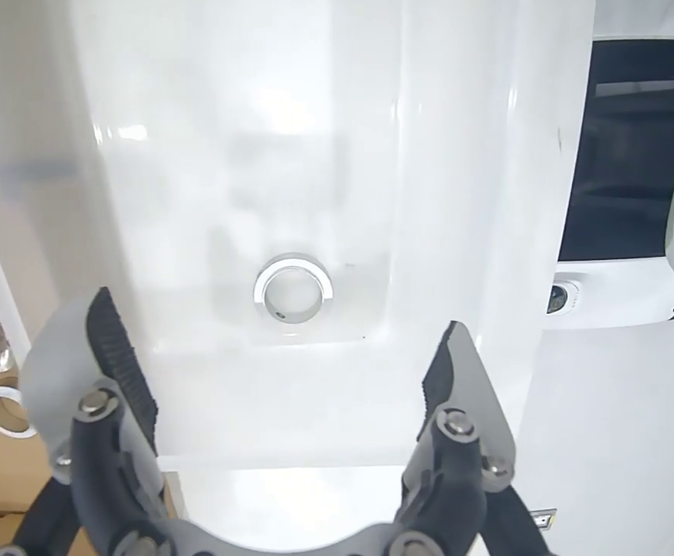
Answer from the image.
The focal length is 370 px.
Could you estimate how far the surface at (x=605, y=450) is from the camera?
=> 1269 mm.
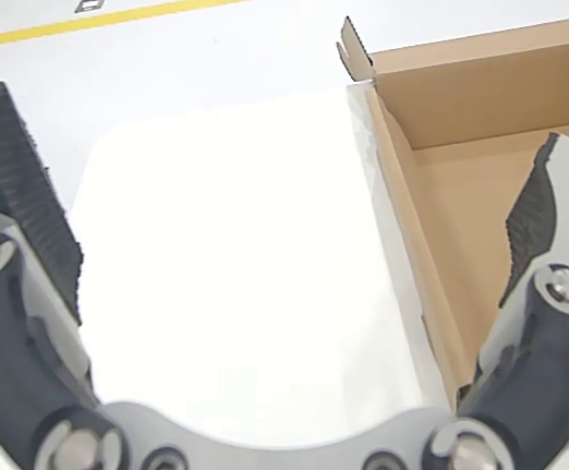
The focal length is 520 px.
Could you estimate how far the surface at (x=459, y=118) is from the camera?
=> 391 mm.
